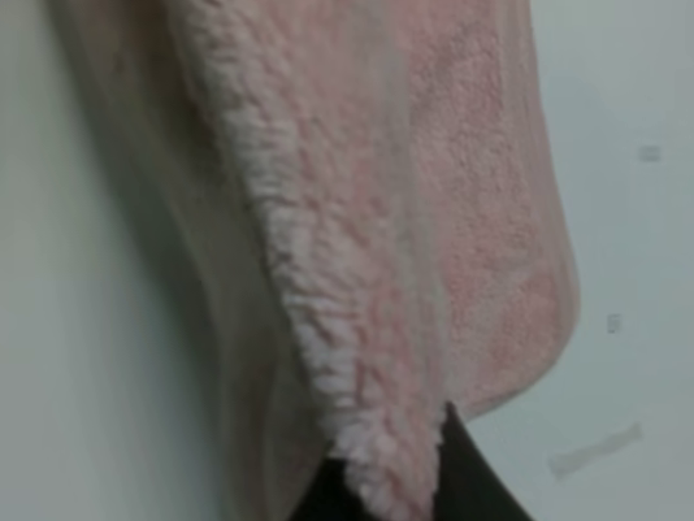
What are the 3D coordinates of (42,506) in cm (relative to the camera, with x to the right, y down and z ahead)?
(-9.8, 7.9, 26.0)

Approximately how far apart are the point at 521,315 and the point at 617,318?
0.052 meters

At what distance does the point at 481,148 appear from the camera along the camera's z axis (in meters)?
0.276

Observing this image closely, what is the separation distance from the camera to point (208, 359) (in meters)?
0.263

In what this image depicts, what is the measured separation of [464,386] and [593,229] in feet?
0.265

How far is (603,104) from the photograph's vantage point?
296 mm

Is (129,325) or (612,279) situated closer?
(129,325)

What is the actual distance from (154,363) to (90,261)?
0.039 meters

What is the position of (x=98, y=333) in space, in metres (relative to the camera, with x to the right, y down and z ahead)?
(-0.078, 0.023, 0.254)

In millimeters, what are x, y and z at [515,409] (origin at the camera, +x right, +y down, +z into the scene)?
(65, 58, 306)

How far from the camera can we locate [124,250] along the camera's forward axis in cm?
24.8

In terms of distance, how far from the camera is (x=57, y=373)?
255 millimetres

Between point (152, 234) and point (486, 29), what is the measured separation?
13.1 centimetres

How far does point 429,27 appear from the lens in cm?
25.8

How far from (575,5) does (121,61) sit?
16.2 cm

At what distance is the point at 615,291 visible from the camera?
0.311 metres

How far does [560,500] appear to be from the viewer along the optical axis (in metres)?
0.318

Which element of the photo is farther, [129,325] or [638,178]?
[638,178]

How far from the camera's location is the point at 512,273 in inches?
11.11

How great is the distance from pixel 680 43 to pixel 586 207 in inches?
2.84

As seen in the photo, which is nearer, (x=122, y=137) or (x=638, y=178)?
(x=122, y=137)
